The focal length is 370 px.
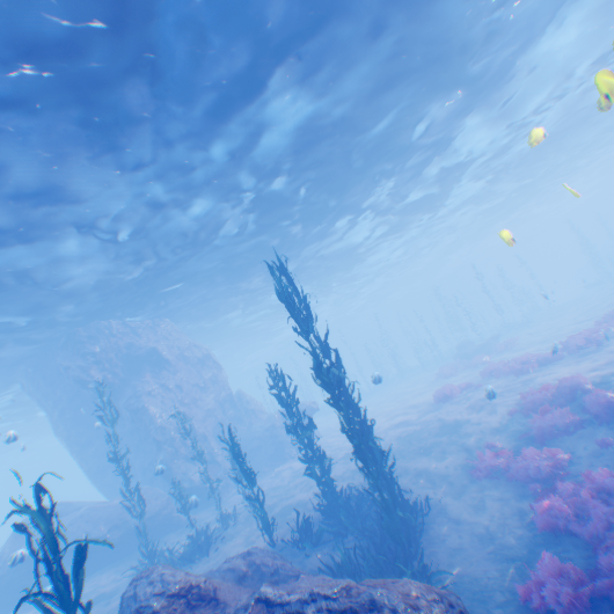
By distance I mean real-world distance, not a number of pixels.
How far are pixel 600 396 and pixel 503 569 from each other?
6.22m

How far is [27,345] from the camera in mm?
20883

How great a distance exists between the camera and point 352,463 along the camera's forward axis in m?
16.4

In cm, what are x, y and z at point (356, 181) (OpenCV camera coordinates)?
(264, -683, 2070)

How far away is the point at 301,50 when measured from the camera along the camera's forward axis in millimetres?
11184

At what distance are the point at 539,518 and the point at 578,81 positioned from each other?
24.0 metres

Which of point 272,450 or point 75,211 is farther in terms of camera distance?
point 272,450

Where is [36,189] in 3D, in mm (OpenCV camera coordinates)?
(-8371, -3612, 11187)

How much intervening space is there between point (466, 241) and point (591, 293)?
1673 cm

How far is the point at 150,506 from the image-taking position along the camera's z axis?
1813 centimetres

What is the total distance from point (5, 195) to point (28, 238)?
2.46m

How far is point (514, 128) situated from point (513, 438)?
19.8 m

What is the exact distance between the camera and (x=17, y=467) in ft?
221

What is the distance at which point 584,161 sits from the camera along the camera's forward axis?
40595 mm

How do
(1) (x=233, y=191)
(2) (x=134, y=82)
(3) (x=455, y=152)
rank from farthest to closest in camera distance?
1. (3) (x=455, y=152)
2. (1) (x=233, y=191)
3. (2) (x=134, y=82)

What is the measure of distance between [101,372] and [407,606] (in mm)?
20806

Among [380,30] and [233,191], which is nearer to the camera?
[380,30]

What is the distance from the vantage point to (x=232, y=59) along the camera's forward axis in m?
10.4

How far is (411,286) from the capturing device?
74.7 metres

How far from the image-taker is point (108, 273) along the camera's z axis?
1769cm

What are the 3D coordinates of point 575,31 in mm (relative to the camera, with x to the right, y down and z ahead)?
(11536, -11847, 17061)

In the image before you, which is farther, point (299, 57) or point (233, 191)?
point (233, 191)

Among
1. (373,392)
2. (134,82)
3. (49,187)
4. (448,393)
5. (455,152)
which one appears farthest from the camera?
(373,392)
